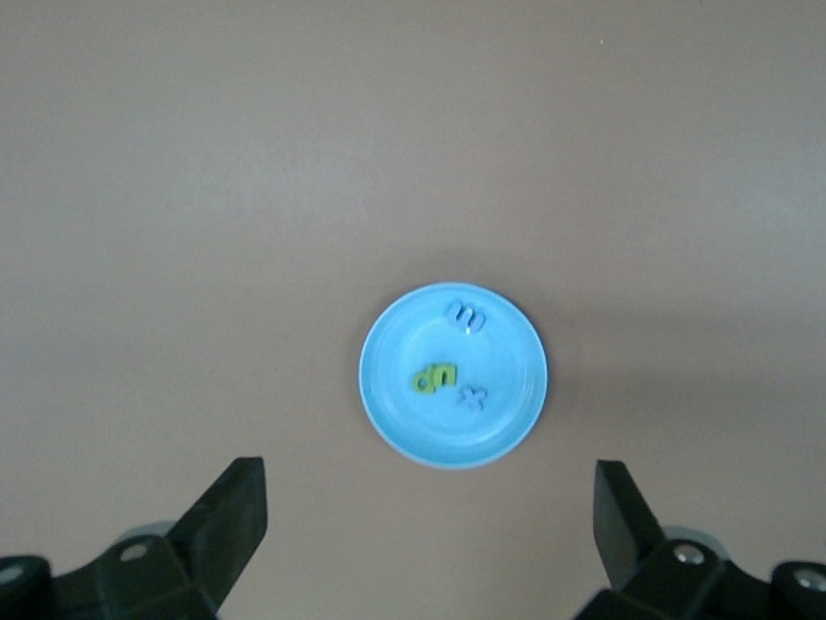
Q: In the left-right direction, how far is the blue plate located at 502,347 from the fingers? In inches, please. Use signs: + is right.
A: 2
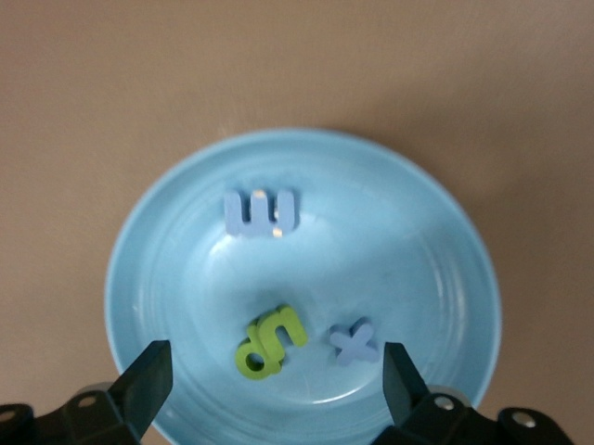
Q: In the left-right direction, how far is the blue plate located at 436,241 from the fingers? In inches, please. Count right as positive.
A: 3
